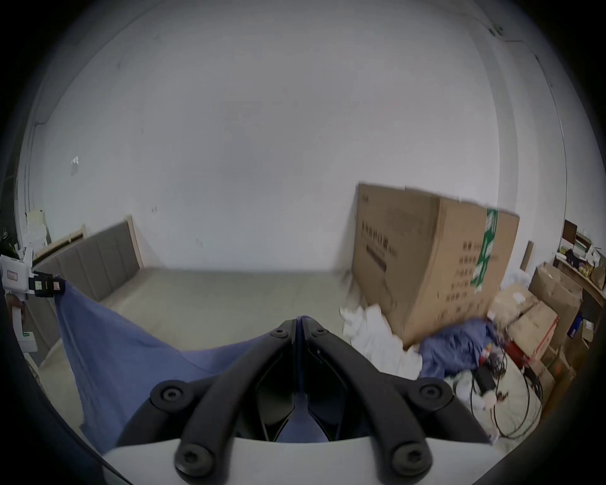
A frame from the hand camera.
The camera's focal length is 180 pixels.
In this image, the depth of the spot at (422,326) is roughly 17.3 in.
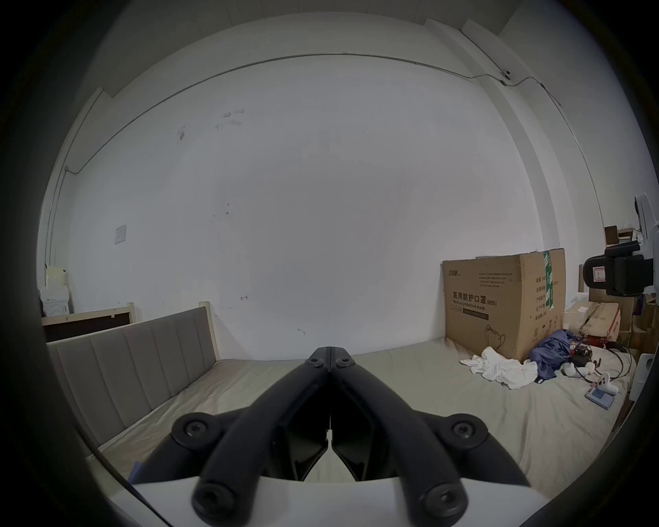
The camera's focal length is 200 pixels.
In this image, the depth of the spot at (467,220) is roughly 44.1 in.
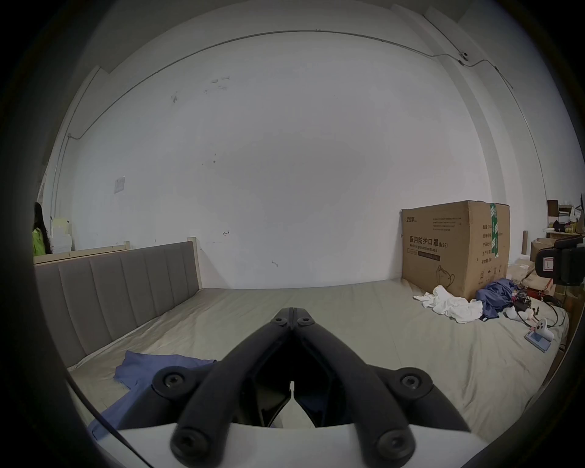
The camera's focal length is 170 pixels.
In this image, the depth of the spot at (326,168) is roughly 42.8 in.
